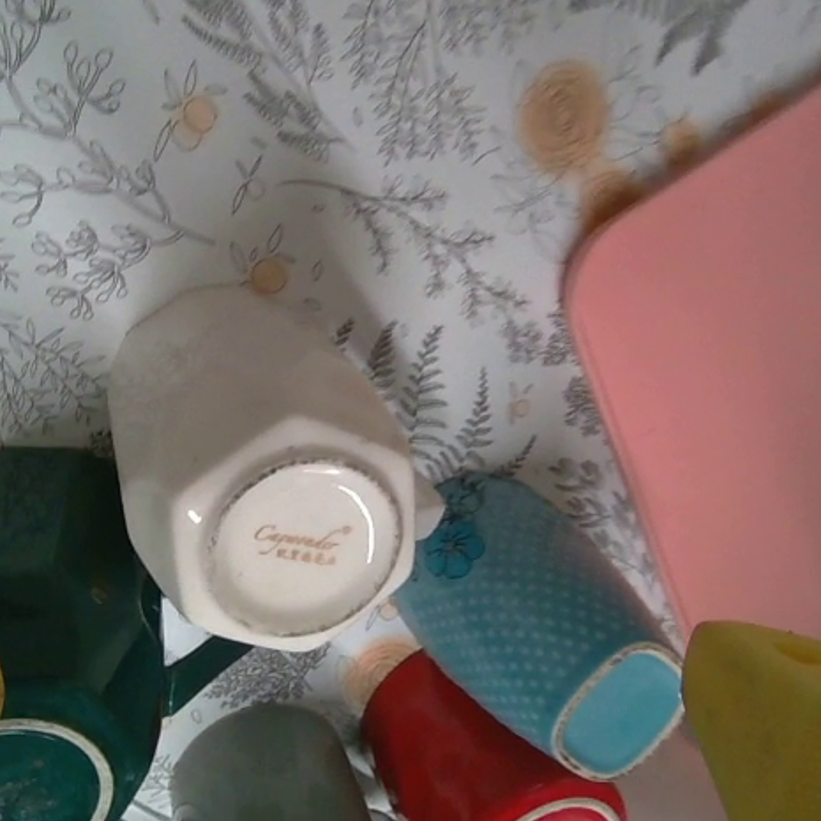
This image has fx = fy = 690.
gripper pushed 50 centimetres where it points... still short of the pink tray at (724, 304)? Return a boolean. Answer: false
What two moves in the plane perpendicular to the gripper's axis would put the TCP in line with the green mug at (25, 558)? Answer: The in-plane displacement from the gripper axis to the green mug at (25, 558) amounts to 8.0 centimetres to the left and 4.3 centimetres down.
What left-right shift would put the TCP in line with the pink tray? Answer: 17.9 centimetres to the right or so.
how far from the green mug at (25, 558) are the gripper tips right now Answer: Looks like 11.7 centimetres.
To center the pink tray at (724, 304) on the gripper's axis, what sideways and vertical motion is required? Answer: You'd move 17.9 centimetres to the right and 2.4 centimetres down.
